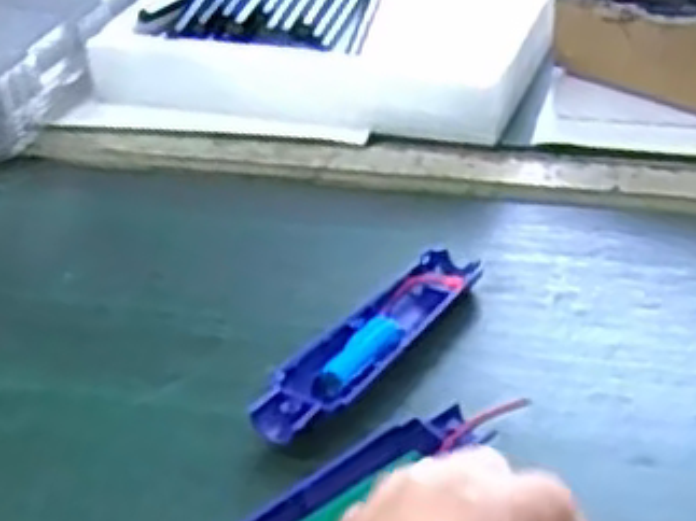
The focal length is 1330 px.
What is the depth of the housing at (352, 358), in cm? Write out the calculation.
Opposite edges: (259, 434), (474, 261)
Actual size: about 13.6 cm
Apparent size = sqrt((474 - 259)^2 + (434 - 261)^2) = 276 px
Depth = focal length * actual size / apparent size = 1330 * 13.6 / 276 = 65.5 cm
